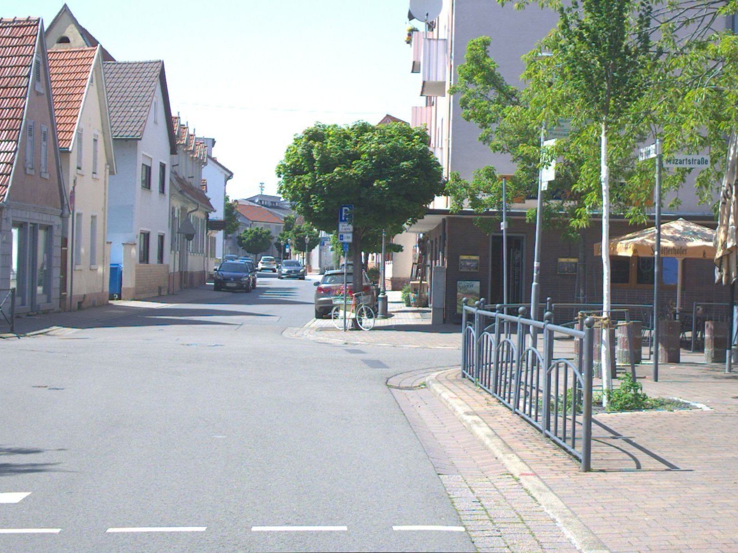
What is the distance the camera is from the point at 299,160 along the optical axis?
127 feet

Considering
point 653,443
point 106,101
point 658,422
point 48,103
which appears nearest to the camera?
point 653,443

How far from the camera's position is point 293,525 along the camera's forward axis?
8644 mm

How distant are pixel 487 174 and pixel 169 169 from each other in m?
23.8

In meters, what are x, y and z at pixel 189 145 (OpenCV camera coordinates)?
(-7.47, -5.43, 65.83)

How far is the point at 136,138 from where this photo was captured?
57.3 meters

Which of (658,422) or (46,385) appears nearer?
(658,422)

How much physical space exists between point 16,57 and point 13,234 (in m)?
5.45

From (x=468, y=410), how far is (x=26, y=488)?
6299 millimetres

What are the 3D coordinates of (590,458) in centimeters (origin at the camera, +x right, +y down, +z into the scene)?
(158, 129, 1124)

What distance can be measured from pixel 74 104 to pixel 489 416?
108 ft

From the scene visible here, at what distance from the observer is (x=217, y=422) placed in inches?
588

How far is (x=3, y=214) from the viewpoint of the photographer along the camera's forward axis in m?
37.6

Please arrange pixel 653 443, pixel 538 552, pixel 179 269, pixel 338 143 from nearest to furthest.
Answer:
pixel 538 552
pixel 653 443
pixel 338 143
pixel 179 269

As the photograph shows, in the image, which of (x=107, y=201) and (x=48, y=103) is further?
(x=107, y=201)

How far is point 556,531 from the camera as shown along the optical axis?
861 centimetres

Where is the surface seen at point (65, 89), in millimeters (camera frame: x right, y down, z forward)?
(-8071, -4948, 41990)

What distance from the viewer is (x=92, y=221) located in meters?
47.0

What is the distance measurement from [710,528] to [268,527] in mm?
2389

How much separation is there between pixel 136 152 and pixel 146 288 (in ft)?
16.4

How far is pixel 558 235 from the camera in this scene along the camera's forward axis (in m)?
40.3

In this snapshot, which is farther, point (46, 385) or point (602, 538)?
point (46, 385)

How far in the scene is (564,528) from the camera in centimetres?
862
